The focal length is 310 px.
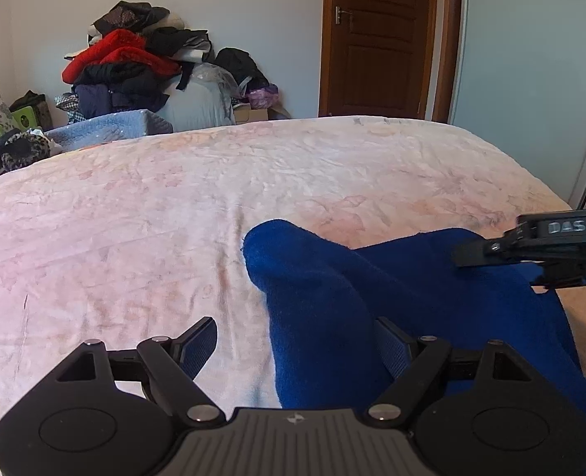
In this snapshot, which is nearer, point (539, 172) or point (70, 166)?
point (70, 166)

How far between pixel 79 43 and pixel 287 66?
1.63 m

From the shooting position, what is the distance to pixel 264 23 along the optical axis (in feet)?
5.83

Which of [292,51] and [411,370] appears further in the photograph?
[292,51]

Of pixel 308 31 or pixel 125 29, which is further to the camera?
pixel 308 31

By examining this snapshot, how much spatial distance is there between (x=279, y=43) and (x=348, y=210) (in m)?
2.06

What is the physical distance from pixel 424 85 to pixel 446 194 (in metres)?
2.29

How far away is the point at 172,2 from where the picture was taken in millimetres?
1558

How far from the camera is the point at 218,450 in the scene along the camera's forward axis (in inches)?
1.89

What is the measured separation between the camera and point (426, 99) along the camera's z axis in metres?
2.19

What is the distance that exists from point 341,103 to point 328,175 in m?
2.02

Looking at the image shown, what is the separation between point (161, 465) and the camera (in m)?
0.04

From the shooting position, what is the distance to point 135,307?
0.23m

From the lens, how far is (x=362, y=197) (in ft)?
1.20

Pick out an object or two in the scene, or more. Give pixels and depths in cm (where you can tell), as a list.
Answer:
- small dark blue fleece garment [381, 287]
- brown door [376, 44]: 191.6 cm
- pink bedspread [154, 221]: 32.3 cm

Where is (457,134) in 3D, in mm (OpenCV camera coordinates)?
(360, -230, 584)

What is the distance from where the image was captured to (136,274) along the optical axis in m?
0.26

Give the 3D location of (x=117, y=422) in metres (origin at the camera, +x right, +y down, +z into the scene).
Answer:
(-0.039, 0.040, 0.050)
